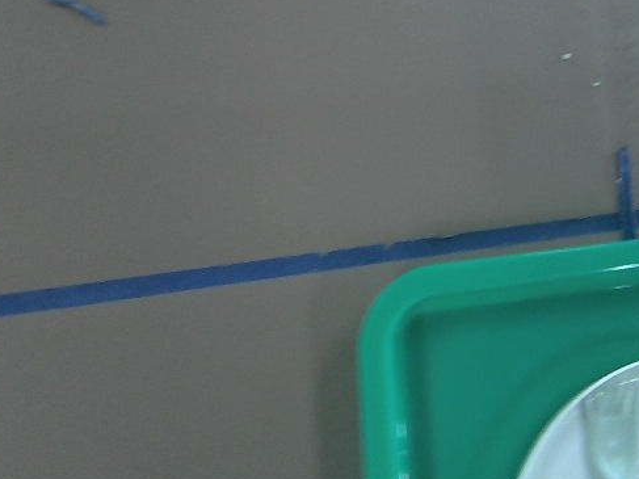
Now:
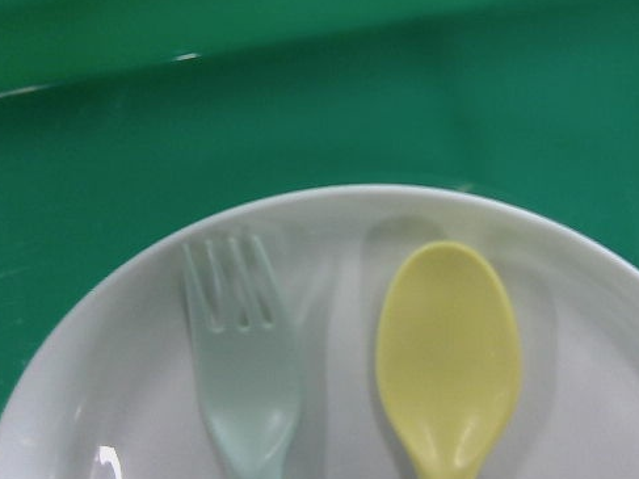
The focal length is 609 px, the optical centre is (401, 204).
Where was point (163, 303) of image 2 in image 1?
[586, 403]
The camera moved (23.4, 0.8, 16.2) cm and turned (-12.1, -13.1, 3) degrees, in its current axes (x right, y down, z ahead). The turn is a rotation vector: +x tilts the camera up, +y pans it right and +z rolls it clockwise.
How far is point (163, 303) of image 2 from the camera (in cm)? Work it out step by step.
In image 1: (586, 403)
Lens distortion: small
With the camera's turn undone = (586, 403) rotated by (12.1, 13.1, -3) degrees = (748, 266)
Disparity in x = 748 - 163 = 585 px
Pixels from centre = 748 - 401 = 347 px
Depth = (focal length × move right - pixels from centre × move ahead) / disparity = (609 × 23.4 - 347 × 16.2) / 585 = (14250.6 - 5621.4) / 585 = 8629.2 / 585 = 14.8 cm
